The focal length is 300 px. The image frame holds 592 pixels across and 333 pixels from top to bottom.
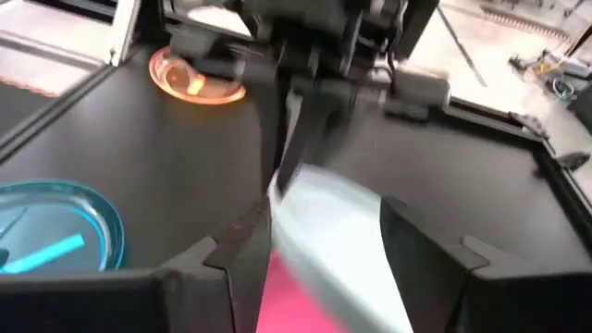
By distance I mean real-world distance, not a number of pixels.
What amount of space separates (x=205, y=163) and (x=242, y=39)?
1.023 ft

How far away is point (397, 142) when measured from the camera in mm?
480

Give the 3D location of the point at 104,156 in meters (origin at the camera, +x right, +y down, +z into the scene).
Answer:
(-0.214, -0.012, 0.334)

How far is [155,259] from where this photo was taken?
0.269 metres

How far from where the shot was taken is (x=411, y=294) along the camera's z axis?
83mm

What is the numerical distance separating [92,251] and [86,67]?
12.16 inches

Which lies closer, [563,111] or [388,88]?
[388,88]

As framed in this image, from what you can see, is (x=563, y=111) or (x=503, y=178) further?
(x=563, y=111)

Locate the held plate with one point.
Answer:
[329,228]

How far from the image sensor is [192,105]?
43.1cm

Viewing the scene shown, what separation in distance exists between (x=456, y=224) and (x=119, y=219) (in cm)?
38.7

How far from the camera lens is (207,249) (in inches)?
2.68

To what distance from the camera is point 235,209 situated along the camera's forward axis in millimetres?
326

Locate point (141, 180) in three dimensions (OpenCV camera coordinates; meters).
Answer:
(-0.167, 0.014, 0.323)

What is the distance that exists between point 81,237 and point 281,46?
241 millimetres

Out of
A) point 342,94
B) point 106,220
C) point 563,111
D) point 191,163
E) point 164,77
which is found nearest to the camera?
point 342,94

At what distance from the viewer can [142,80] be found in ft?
1.459

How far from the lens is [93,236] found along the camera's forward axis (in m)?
0.268
